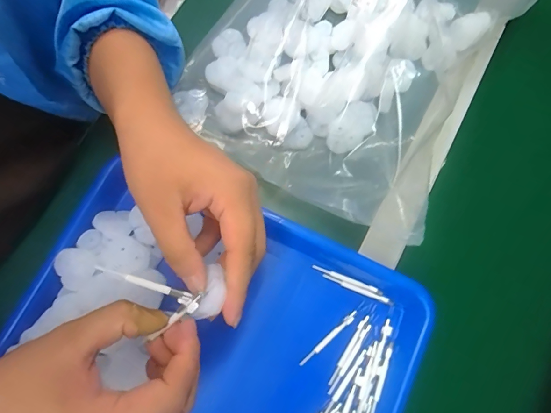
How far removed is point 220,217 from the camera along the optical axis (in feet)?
0.780

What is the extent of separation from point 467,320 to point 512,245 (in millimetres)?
170

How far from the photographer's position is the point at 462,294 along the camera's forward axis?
713 millimetres

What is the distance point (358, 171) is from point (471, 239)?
452mm

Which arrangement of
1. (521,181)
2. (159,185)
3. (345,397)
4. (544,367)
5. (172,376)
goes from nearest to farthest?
1. (172,376)
2. (159,185)
3. (345,397)
4. (521,181)
5. (544,367)

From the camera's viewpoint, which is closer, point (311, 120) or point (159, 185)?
point (159, 185)

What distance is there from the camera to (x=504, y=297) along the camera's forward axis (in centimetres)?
68.8

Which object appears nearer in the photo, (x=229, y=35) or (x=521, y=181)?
(x=229, y=35)

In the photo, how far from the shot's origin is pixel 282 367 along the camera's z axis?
343 mm

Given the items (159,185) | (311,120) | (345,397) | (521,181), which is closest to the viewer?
(159,185)

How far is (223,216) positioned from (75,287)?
0.169 meters

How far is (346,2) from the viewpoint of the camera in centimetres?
41.6

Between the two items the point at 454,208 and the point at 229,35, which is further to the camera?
the point at 454,208

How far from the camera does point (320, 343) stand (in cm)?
34.3

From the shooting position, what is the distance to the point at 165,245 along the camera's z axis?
0.785 ft

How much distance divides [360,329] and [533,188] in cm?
44.8

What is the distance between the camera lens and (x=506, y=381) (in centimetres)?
69.0

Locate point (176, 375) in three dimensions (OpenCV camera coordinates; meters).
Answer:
(-0.057, 0.098, 0.215)

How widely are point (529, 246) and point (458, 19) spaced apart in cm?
43.6

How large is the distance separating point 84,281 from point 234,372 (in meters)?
0.157

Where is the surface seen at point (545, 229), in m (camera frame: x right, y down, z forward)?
(0.457, 0.038, 0.628)

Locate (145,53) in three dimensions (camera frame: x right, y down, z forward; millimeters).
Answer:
(-103, -120, 293)

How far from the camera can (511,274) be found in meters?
0.675
